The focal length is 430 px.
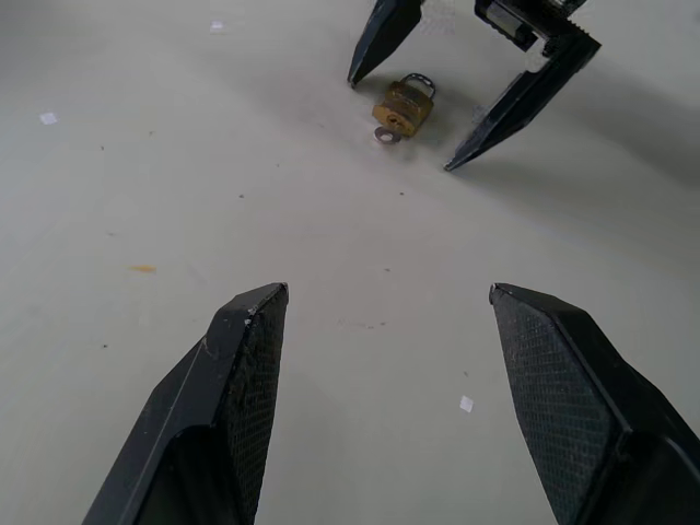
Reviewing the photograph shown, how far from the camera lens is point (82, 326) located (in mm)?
140

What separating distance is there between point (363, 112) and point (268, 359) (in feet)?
0.562

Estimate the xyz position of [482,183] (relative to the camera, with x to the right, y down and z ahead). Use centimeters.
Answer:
(6.6, -4.1, 21.6)

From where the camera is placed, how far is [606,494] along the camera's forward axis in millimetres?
62

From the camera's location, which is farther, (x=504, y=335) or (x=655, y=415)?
(x=504, y=335)

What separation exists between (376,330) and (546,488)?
0.083m

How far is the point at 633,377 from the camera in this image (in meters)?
0.065

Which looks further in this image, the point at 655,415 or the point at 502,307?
the point at 502,307

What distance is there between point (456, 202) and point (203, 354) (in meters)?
0.161

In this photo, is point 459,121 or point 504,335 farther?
point 459,121

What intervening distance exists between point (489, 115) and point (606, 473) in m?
0.170

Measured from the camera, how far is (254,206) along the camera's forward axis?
179mm

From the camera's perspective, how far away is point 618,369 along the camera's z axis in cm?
6.6

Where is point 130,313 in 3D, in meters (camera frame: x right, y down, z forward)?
(-0.073, 0.016, 0.145)

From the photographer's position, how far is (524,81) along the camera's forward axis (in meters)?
0.190

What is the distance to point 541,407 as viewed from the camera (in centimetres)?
7.8

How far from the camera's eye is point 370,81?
9.25 inches

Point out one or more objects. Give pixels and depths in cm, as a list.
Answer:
- padlock (401, 107): 21.8 cm
